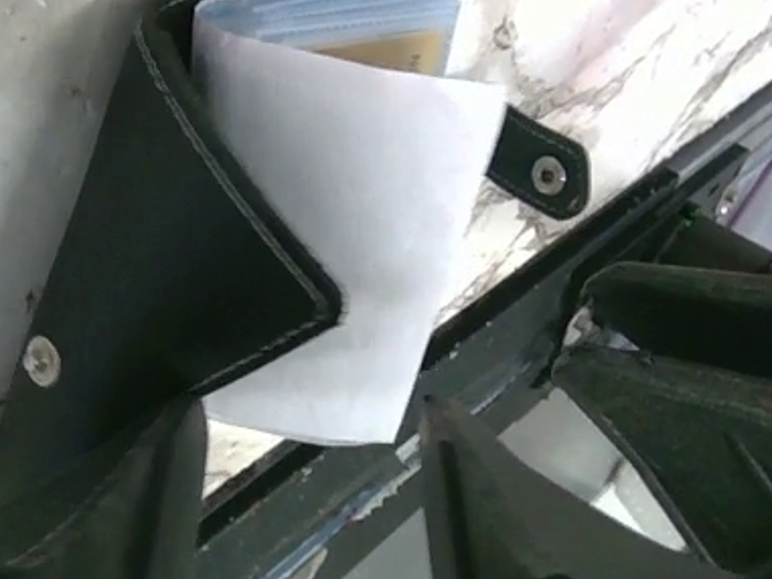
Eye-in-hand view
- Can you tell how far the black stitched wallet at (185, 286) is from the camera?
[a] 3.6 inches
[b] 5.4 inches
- [b]
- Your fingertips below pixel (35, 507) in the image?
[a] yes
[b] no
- [b]
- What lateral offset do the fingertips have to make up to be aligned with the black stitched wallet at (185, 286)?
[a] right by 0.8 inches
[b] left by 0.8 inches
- [b]
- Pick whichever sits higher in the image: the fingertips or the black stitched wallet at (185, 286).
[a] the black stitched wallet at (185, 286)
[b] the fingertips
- [a]
